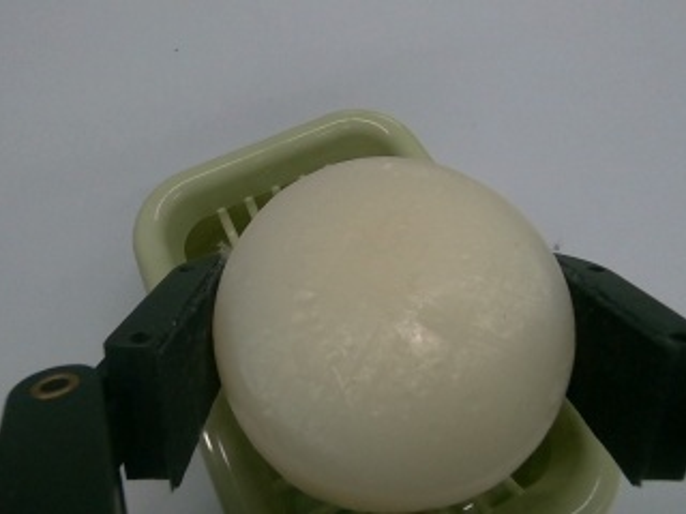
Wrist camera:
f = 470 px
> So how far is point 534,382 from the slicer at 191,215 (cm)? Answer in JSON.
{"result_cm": 10.0}
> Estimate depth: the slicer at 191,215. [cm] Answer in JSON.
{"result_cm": 13.2}
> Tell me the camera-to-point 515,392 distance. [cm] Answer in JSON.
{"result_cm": 7.0}
